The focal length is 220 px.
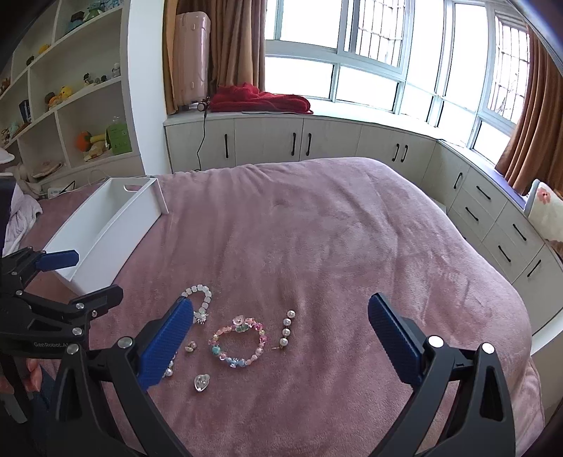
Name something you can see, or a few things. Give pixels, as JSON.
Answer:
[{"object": "colourful bead bracelet", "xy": [237, 343]}]

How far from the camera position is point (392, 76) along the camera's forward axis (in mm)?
1329

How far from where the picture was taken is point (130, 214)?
352mm

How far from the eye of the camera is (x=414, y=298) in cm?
30.1

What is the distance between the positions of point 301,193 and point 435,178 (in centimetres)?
134.7

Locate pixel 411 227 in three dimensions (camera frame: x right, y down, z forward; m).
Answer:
(0.298, -0.016, 0.432)

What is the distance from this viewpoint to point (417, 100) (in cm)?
153.7

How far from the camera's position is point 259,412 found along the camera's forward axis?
194 millimetres

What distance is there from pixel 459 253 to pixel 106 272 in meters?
0.724

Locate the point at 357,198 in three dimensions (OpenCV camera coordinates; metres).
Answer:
(0.186, -0.087, 0.505)

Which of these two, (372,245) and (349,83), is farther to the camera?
(349,83)

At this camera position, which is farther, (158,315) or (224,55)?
(224,55)

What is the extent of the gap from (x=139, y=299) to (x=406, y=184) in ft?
2.357

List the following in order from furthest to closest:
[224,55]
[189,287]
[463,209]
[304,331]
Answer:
[463,209] > [224,55] > [189,287] > [304,331]

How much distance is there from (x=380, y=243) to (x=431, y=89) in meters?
2.261

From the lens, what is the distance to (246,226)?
0.438 m

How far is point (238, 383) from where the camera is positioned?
0.227m

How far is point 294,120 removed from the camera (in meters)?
0.987
